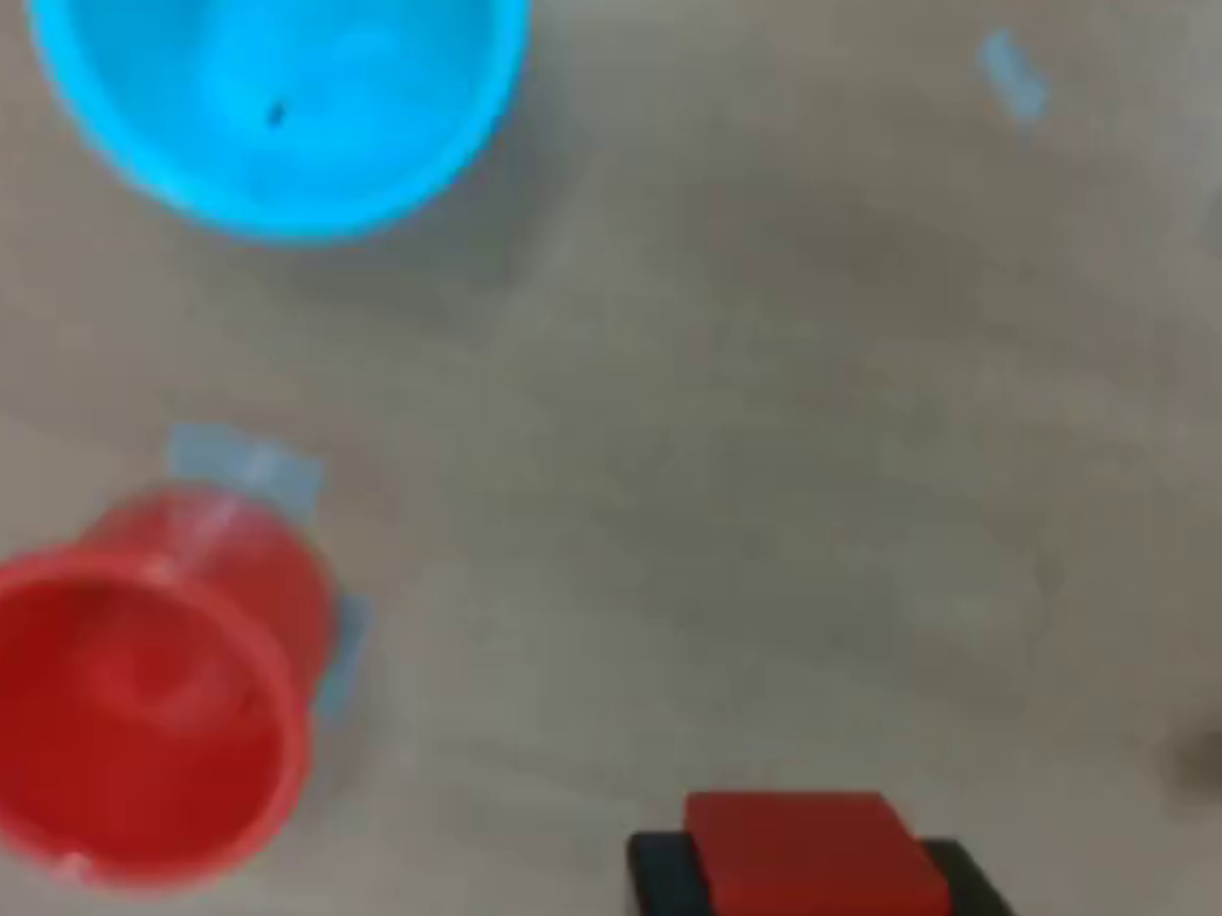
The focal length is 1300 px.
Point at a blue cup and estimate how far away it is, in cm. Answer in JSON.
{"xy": [279, 69], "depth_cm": 33.2}
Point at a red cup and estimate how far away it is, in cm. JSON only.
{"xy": [112, 690], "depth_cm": 39.2}
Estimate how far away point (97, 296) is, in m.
0.361
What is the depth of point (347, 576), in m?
0.383
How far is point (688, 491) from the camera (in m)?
0.366
